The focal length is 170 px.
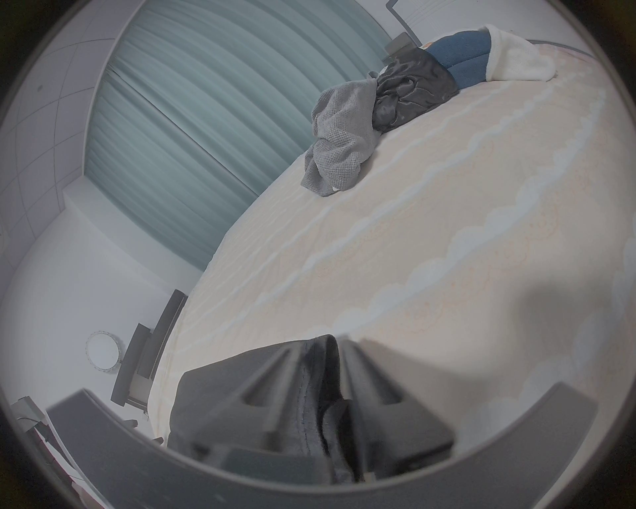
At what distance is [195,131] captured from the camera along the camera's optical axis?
108.8cm

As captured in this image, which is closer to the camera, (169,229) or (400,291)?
(400,291)

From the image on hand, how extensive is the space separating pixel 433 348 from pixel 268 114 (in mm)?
1569

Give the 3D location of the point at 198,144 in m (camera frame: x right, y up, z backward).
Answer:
(-1.054, 0.981, -1.171)

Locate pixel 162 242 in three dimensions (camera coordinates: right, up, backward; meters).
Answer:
(-2.141, 0.175, -1.864)

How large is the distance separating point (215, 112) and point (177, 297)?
2199mm

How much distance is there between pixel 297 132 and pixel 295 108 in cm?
18.7

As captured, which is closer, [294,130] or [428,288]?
[428,288]

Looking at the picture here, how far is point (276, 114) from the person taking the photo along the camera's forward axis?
42.25 inches

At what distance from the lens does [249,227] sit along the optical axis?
600mm

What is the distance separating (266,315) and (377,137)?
0.324 m

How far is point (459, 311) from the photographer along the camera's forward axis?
2.50 inches

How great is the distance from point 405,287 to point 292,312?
3.92 inches

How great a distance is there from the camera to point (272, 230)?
0.349m

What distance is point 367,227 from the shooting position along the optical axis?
0.477ft

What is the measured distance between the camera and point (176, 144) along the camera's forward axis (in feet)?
3.717

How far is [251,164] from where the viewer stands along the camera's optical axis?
1.336m

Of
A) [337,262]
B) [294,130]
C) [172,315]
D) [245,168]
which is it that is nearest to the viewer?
[337,262]

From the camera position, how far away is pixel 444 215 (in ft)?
0.316

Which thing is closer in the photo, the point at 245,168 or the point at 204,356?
the point at 204,356

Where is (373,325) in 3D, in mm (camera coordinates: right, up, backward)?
(32, -41, -92)

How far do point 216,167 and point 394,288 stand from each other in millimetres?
1770

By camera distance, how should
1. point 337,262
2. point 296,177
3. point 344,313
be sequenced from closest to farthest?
point 344,313
point 337,262
point 296,177
